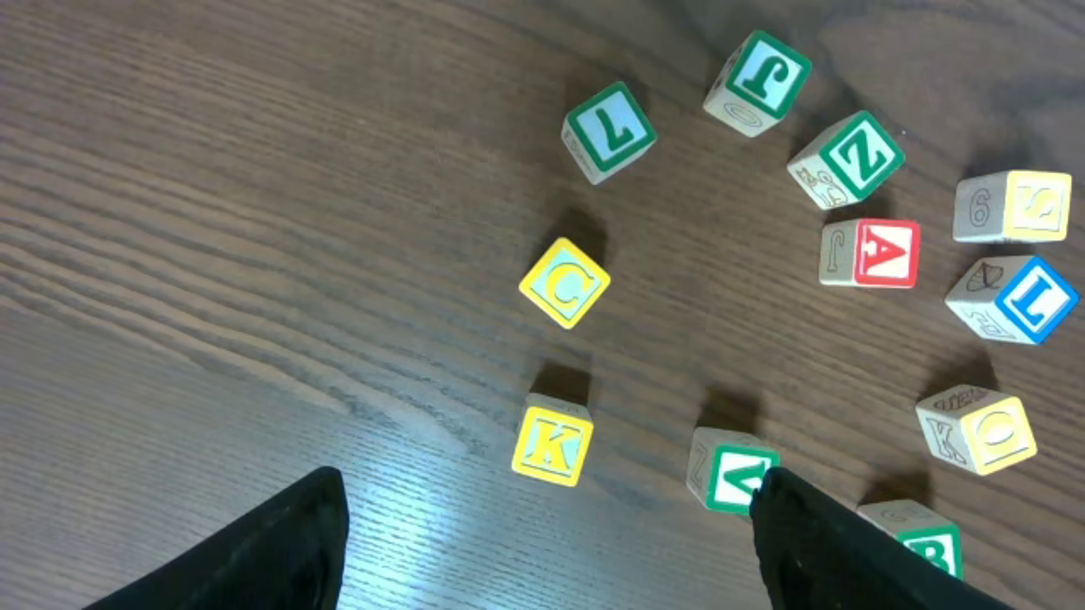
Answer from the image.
The side of the image the yellow cube @ column 563, row 285 must move toward to reach the block @ column 767, row 68 is the right.
In this shot, the vertical image direction of the block @ column 767, row 68 with respect to the yellow cube @ column 563, row 285 is up.
